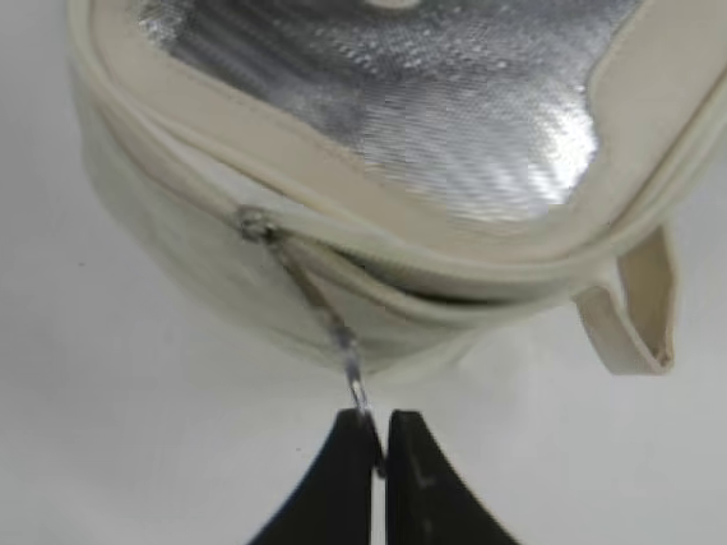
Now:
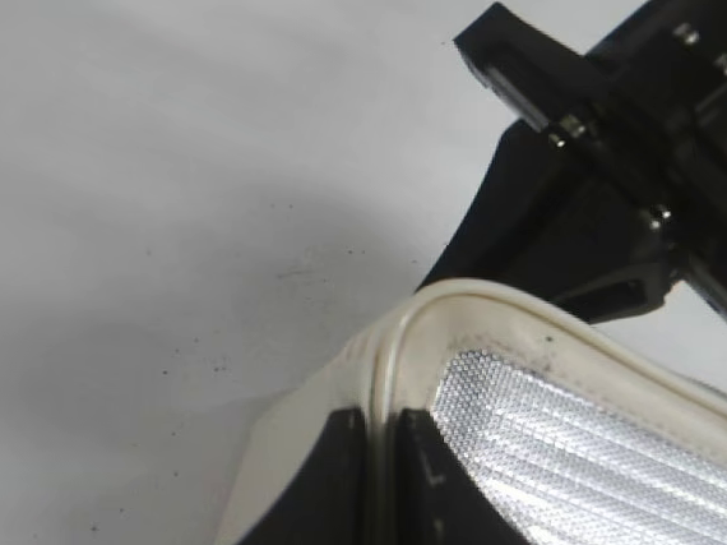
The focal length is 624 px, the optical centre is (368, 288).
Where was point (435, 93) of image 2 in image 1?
out of view
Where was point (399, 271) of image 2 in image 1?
out of view
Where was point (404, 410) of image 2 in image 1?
moved
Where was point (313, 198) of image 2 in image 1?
out of view
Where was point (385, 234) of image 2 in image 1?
out of view
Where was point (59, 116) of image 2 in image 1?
out of view
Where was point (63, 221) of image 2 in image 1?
out of view
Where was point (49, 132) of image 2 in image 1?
out of view
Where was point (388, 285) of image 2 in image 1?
out of view
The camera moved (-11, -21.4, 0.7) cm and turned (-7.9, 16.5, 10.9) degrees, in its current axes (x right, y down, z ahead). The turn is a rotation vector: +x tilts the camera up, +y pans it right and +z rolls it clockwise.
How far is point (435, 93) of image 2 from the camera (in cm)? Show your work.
Match in image 1: out of view, so can't triangulate
Depth by eye ≈ 26.8 cm
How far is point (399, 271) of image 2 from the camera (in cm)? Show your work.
Match in image 1: out of view, so can't triangulate
Depth by eye ≈ 25.1 cm
